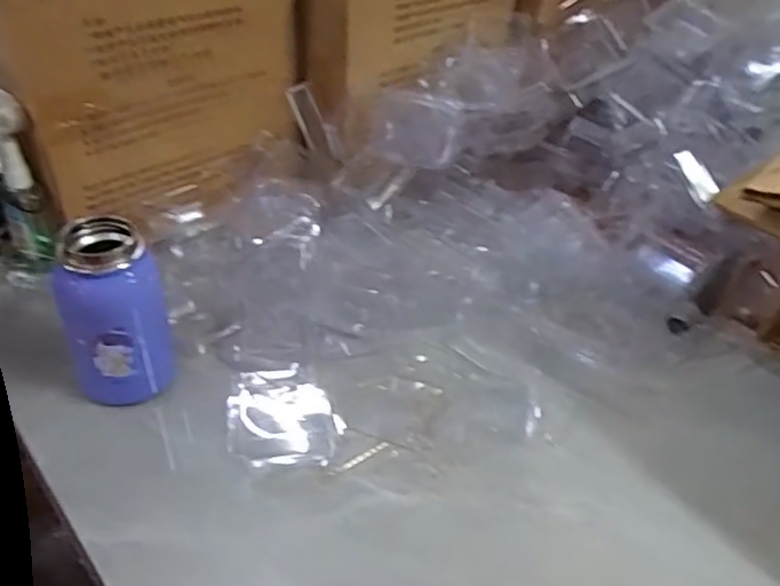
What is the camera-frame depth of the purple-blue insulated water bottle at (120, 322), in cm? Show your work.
Opposite edges: (89, 216), (136, 403)
True size across the view ≈ 14.7 cm
Apparent size = √((136 - 89)² + (403 - 216)²) = 193 px
Focal length ≈ 690 px
Depth = focal length × true size / apparent size = 690 × 14.7 / 193 = 52.6 cm
